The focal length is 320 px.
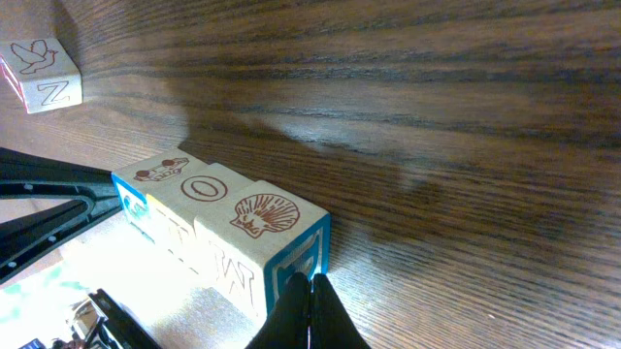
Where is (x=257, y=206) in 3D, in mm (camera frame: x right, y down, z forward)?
(-16, 11, 100)

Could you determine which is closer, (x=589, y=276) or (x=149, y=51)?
(x=589, y=276)

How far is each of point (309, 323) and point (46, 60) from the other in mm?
221

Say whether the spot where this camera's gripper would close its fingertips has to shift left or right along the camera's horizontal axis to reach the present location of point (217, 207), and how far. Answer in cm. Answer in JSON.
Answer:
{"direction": "left", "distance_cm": 2.8}

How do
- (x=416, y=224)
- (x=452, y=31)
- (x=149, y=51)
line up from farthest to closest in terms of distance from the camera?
(x=149, y=51)
(x=416, y=224)
(x=452, y=31)

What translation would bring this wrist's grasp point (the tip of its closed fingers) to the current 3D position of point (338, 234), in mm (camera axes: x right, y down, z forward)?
(10, -15, 6)

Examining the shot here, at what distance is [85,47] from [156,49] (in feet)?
0.269

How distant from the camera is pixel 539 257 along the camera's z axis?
0.212ft

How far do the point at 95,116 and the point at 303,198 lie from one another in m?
0.181

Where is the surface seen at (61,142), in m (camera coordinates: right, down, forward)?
(-0.234, -0.030, 0.297)

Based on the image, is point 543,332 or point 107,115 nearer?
point 543,332

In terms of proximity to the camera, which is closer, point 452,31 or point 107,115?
point 452,31

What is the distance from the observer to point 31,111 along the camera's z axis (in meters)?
0.196

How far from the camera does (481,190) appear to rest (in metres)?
0.067

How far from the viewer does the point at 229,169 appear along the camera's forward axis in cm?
12.4

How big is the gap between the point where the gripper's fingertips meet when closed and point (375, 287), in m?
0.022

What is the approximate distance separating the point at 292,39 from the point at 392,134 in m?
0.037

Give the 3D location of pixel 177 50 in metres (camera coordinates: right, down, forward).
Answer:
(-0.050, -0.047, 0.121)

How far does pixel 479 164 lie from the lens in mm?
66

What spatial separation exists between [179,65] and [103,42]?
71 millimetres

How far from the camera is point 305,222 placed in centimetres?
9.2

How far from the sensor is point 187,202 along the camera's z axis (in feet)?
0.343

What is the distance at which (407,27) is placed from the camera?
2.56 inches

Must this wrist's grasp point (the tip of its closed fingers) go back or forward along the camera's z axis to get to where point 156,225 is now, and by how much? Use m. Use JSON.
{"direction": "forward", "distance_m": 0.021}

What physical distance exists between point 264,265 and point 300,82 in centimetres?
5.0

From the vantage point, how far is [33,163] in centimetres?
12.1

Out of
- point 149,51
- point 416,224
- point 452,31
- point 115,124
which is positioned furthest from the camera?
point 115,124
